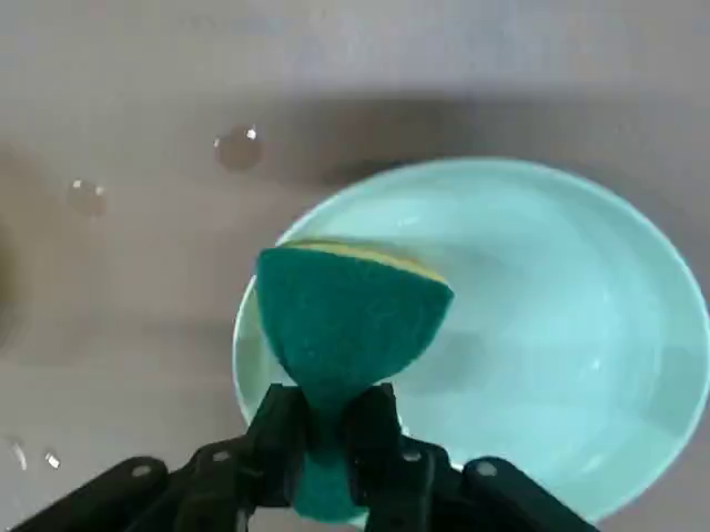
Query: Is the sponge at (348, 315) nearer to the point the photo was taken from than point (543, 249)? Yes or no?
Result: Yes.
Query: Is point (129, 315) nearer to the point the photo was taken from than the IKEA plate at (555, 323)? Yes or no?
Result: No.
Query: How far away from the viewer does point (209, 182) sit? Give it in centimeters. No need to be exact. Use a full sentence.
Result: Point (209, 182) has a depth from the camera of 17 cm.
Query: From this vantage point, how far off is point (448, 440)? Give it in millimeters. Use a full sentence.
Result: Point (448, 440) has a depth from the camera of 202 mm.
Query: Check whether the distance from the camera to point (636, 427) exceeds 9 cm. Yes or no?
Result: Yes.
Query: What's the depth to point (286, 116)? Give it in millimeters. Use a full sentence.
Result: From the viewpoint of this photo, point (286, 116) is 158 mm away.
